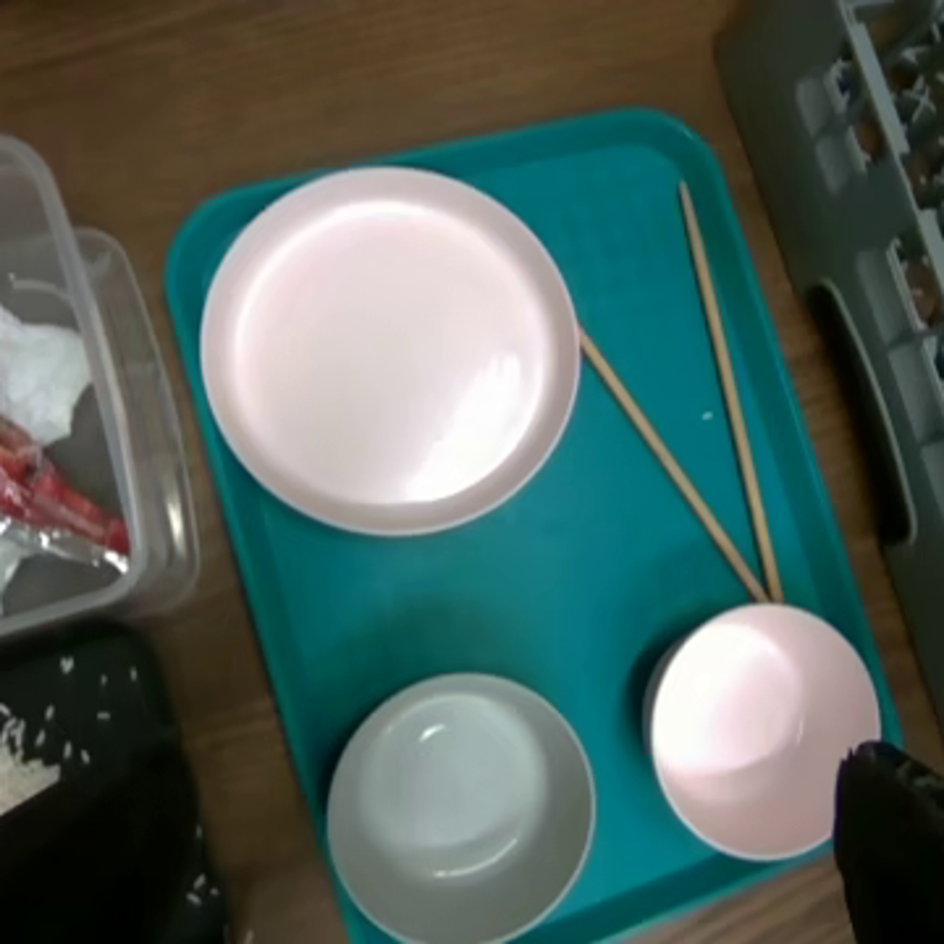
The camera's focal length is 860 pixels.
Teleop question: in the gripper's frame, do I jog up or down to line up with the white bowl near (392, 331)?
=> You'd move down.
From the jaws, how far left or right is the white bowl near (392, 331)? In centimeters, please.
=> Roughly 6.6 centimeters left.
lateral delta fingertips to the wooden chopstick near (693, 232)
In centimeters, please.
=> Should be 9.7 centimeters right.
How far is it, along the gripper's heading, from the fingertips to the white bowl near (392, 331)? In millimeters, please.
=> 356 millimeters or so.
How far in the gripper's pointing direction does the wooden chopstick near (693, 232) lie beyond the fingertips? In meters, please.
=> Around 0.416 meters to go.
